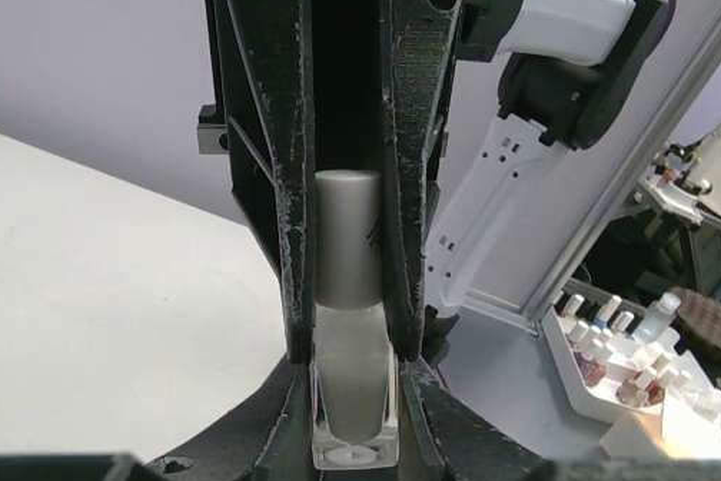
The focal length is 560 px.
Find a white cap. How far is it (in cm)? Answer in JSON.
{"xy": [348, 279], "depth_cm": 12.1}
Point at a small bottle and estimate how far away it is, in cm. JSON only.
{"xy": [634, 390], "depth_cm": 80.4}
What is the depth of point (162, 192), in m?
0.87
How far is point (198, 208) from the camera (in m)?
0.88
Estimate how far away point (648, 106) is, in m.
0.73
